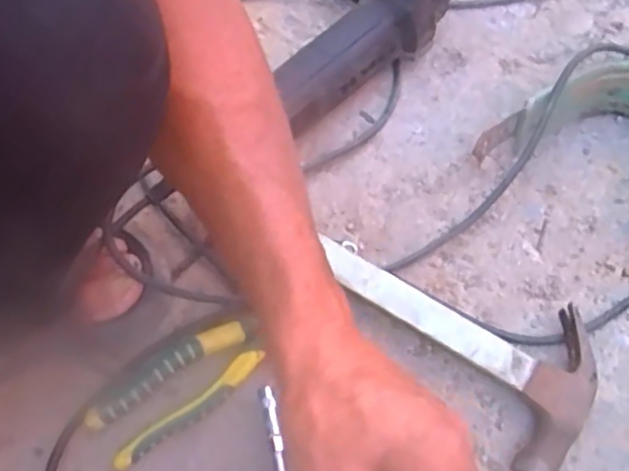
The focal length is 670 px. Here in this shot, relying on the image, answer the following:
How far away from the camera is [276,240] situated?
324mm

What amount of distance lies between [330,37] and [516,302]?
0.275m

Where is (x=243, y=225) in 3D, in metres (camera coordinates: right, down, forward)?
(-0.035, -0.005, 0.333)

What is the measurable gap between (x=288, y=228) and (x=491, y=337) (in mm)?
228

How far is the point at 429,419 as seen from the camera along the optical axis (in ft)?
0.970

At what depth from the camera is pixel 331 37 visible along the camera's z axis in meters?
0.578

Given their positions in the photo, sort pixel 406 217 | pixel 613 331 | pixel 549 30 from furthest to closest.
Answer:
pixel 549 30, pixel 406 217, pixel 613 331

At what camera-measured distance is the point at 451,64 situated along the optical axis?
641mm

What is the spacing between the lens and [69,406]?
1.601ft

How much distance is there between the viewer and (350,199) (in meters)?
0.573

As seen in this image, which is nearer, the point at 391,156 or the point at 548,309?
the point at 548,309

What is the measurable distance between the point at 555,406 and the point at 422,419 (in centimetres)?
20.6

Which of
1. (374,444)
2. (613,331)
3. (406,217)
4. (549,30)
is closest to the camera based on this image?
(374,444)

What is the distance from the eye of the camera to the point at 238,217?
0.335 m

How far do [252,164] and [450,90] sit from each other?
359mm

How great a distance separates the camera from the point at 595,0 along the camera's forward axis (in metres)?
0.684

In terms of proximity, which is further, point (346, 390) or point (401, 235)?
point (401, 235)

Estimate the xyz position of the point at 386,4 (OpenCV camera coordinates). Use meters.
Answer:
(0.064, -0.203, 0.582)

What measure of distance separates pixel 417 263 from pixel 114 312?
0.238 meters

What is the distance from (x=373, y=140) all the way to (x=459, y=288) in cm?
16.1

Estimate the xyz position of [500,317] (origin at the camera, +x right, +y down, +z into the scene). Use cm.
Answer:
(14.8, 6.5, 52.3)

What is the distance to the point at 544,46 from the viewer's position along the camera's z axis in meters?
0.649

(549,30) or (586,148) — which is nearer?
(586,148)
